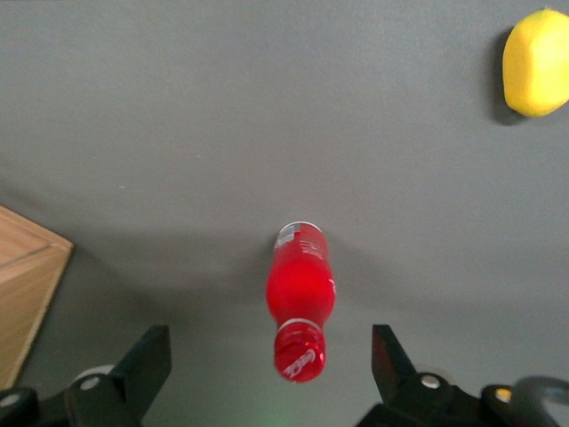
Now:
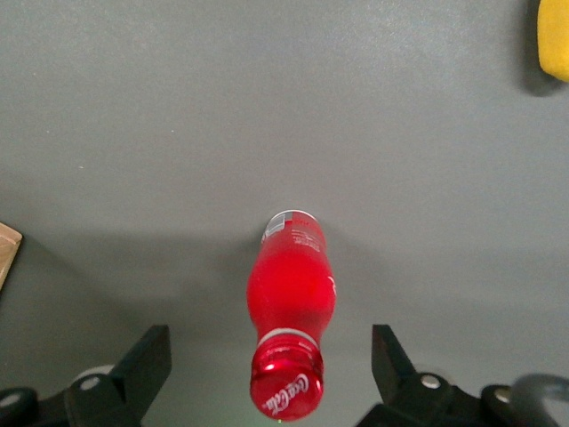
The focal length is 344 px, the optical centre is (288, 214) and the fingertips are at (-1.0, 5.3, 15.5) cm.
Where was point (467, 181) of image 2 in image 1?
[448, 195]
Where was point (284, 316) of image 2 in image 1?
[297, 309]
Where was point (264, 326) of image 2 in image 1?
[282, 317]
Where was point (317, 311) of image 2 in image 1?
[321, 306]
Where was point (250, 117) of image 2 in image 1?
[263, 144]
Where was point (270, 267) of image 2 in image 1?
[284, 273]
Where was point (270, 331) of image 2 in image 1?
[286, 320]
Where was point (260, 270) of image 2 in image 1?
[276, 274]
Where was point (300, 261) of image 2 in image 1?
[307, 268]
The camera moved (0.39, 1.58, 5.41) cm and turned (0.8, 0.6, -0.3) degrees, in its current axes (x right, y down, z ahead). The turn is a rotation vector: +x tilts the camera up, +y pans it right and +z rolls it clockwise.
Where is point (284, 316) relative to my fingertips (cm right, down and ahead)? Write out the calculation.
Same point in image 1: (297, 309)
Lens distortion: small
Corrected for the turn = (297, 309) rotated by (-0.8, -0.6, 0.3) degrees = (293, 314)
Parallax in x = 293 − 284 = 9 px, too small to triangulate
Depth ≈ 15.8 cm
Right of the camera = (x − centre x) × depth ÷ focal length = (284 − 288) × 15.8 ÷ 344 = -0.2 cm
Down from the camera = (y − centre y) × depth ÷ focal length = (316 − 214) × 15.8 ÷ 344 = 4.7 cm
From the fingertips = (right, down, depth) − fingertips = (-0.2, 4.7, 15.8) − (-1.0, 5.3, 15.5) = (0.8, -0.6, 0.3) cm
If I closed now, would that point be between the fingertips? yes
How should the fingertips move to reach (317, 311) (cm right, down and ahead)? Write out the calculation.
Same point in image 1: (321, 306)
Lens distortion: small
Corrected for the turn = (321, 306) rotated by (-0.8, -0.6, 0.3) degrees = (317, 311)
Parallax in x = 317 − 317 = 0 px, too small to triangulate
Depth ≈ 16.6 cm
Right of the camera = (x − centre x) × depth ÷ focal length = (317 − 288) × 16.6 ÷ 344 = 1.4 cm
Down from the camera = (y − centre y) × depth ÷ focal length = (311 − 214) × 16.6 ÷ 344 = 4.7 cm
From the fingertips = (right, down, depth) − fingertips = (1.4, 4.7, 16.6) − (-1.0, 5.3, 15.5) = (2.4, -0.6, 1.1) cm
If I closed now, would that point be between the fingertips? maybe
